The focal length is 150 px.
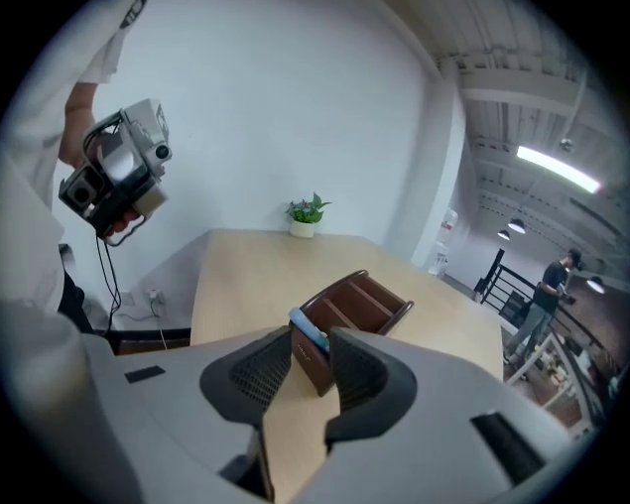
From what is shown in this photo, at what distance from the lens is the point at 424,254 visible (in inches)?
55.11

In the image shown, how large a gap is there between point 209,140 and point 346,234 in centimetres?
94.4

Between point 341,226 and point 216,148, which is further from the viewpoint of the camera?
point 341,226

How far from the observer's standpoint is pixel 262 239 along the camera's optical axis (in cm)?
61.7

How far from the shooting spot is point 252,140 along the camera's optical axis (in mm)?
526

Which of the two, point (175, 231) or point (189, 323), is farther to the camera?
point (189, 323)

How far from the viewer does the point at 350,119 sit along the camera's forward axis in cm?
66.9

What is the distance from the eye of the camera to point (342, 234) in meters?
1.026

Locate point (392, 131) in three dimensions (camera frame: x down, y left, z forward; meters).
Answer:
(-0.864, -0.556, 0.829)

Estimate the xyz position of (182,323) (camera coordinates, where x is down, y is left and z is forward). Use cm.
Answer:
(43.4, 79.9, 66.4)

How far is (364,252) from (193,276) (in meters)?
0.901

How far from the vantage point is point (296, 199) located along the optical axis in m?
0.753

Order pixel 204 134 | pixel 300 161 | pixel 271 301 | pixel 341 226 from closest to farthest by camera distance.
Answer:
pixel 271 301 → pixel 204 134 → pixel 300 161 → pixel 341 226

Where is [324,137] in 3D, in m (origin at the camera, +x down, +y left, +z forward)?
(-0.595, -0.053, 0.663)

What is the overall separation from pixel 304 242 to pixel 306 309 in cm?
52.1

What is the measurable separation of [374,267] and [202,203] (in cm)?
79.0

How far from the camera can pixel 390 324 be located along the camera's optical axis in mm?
163

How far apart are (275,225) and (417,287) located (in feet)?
2.341

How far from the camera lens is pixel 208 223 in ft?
1.921

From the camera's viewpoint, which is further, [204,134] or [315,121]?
[315,121]

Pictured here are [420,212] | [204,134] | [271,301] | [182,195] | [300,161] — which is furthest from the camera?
[420,212]

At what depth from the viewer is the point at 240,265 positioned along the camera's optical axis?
1.302 ft

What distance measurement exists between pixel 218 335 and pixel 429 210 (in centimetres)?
152.6
